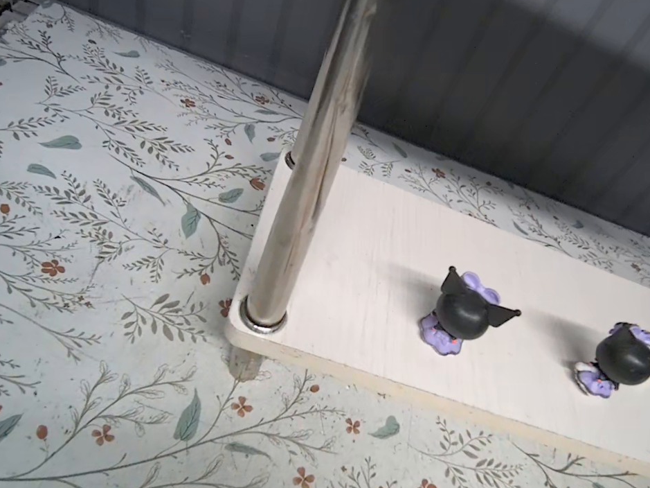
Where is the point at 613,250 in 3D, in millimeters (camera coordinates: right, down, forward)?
(396, 11, 636)

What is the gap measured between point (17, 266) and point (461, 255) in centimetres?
34.4

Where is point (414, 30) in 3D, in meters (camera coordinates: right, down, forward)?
(0.110, -0.237, 0.588)

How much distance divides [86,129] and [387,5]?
0.369 meters

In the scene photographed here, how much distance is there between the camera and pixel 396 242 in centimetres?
38.8

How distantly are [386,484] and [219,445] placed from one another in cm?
11.9

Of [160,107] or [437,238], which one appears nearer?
[437,238]

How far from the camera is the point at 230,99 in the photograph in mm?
558

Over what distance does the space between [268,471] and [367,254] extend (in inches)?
6.50

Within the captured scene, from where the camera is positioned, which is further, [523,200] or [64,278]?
[523,200]

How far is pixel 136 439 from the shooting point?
28.2 centimetres

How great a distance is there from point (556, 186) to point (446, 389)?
0.504 metres

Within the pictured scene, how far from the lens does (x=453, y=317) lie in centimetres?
30.0

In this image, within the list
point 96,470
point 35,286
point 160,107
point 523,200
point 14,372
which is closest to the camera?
point 96,470

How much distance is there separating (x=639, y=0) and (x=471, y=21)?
18.1cm

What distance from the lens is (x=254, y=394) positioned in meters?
0.328

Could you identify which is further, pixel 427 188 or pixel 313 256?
pixel 427 188

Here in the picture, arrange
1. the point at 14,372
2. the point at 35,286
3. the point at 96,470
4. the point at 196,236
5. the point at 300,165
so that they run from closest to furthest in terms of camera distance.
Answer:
the point at 300,165 < the point at 96,470 < the point at 14,372 < the point at 35,286 < the point at 196,236

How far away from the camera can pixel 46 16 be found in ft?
1.770

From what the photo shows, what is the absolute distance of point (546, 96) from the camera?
0.619 meters

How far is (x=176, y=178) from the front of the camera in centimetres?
44.5

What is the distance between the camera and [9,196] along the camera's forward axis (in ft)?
1.216

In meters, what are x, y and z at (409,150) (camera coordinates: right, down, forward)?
(0.111, -0.111, 0.621)
